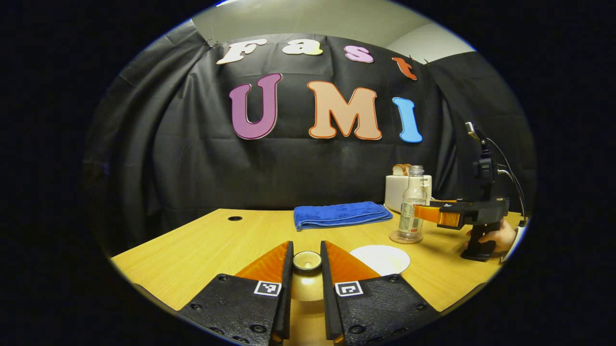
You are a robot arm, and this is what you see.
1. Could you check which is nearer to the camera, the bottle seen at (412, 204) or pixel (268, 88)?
The closer one is the bottle seen at (412, 204).
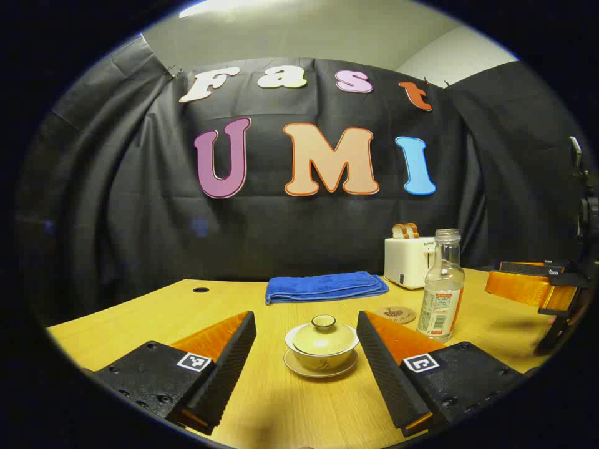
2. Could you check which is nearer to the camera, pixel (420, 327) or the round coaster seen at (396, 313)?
The closer one is pixel (420, 327).
